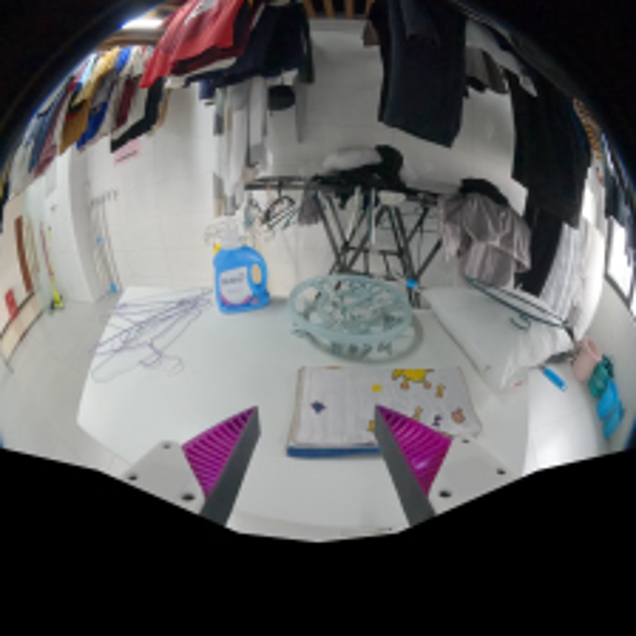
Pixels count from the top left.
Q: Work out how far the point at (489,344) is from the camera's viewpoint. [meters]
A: 0.446 m
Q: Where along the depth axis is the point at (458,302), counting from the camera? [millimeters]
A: 570 mm
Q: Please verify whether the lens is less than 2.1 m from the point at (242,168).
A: Yep
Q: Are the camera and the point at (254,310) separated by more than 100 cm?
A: Nope
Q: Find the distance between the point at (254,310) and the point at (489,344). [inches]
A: 24.4 in
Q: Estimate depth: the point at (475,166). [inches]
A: 49.4 in
